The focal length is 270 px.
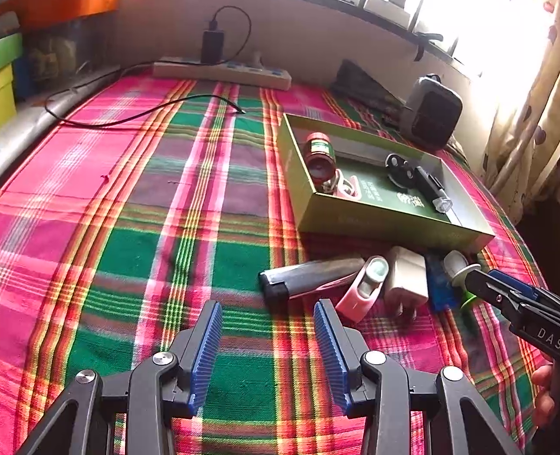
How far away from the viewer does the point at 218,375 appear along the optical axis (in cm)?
11.9

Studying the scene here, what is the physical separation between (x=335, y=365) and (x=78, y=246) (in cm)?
17.1

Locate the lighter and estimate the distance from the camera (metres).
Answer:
[305,279], 0.164 metres

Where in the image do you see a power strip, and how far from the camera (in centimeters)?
(222, 71), 41.2 centimeters

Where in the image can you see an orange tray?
[63,1]

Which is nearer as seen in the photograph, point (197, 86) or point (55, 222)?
point (55, 222)

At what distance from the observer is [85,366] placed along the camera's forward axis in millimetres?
98

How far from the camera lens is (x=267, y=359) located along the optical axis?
132 millimetres

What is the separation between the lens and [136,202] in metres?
0.18

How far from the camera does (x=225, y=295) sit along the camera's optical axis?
152 millimetres

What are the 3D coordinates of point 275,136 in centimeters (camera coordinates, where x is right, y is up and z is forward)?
(-0.4, 10.8, 30.5)

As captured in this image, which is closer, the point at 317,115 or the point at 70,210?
the point at 70,210

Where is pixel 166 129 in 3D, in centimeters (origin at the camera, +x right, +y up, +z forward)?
(-12.5, 11.0, 26.4)

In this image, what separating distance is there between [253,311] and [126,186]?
14.4 centimetres

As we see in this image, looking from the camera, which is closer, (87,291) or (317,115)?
(87,291)

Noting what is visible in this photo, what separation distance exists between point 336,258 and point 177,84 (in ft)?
1.27

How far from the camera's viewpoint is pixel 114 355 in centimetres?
10.9

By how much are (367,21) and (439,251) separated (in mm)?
527

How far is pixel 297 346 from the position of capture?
141mm

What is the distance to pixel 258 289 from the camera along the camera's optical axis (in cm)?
16.2

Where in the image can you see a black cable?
(145,113)
